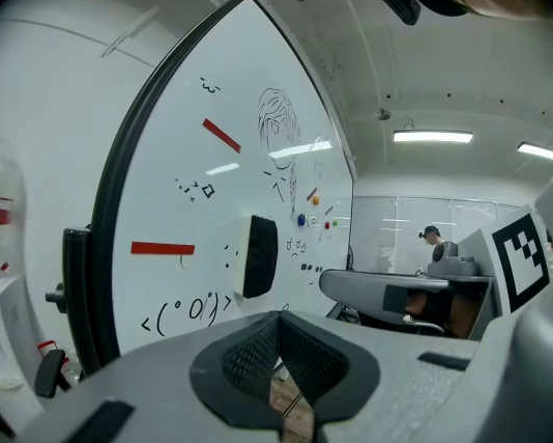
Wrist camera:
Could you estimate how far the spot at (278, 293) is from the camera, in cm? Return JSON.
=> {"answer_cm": 30.4}
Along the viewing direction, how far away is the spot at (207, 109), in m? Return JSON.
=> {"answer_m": 0.164}
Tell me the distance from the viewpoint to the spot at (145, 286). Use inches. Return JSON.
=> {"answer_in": 4.5}
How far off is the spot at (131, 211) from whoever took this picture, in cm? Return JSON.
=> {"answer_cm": 10.7}
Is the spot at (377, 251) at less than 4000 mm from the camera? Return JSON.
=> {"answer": true}
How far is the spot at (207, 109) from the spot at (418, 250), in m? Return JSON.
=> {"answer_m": 3.463}
